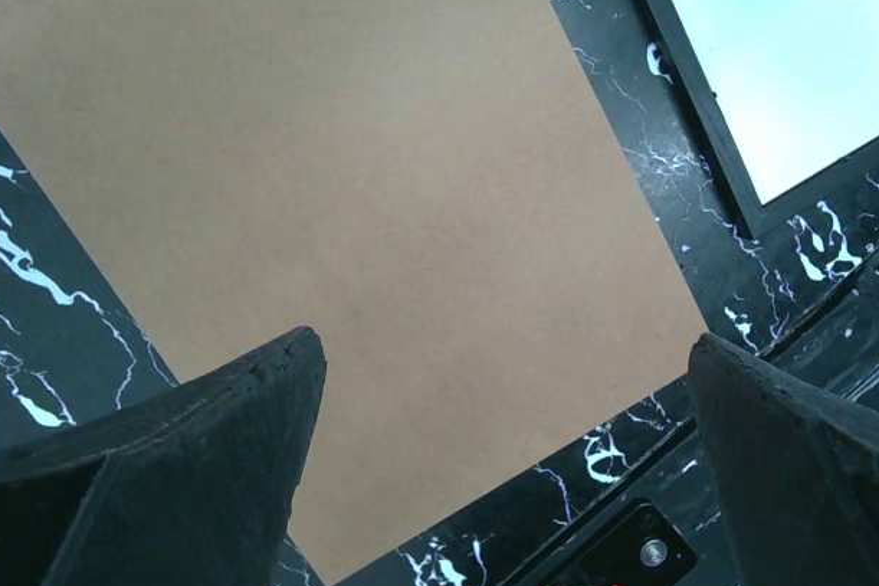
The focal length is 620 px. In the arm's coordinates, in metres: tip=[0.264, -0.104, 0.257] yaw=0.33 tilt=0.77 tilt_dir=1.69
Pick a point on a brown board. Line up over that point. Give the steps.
Brown board: at (281, 88)
Going straight down, the gripper lands at: (431, 245)
Offset right in the image ≈ -0.085 m
Offset up in the image ≈ 0.091 m
Image right, in the arm's axes = (cos(yaw), sin(yaw)) = (cos(0.33), sin(0.33)) = (0.946, 0.324)
Image up, in the arm's axes = (-sin(yaw), cos(yaw)) = (-0.324, 0.946)
Move = offset right * image right + offset up * image up = -0.085 * (0.946, 0.324) + 0.091 * (-0.324, 0.946) = (-0.110, 0.059) m
New position = tip + move = (0.264, -0.104) + (-0.110, 0.059) = (0.154, -0.045) m
Distance to move = sqrt((-0.110)^2 + 0.059^2) = 0.125 m
Already lined up (within 0.02 m)? 0.125 >= 0.02, so no
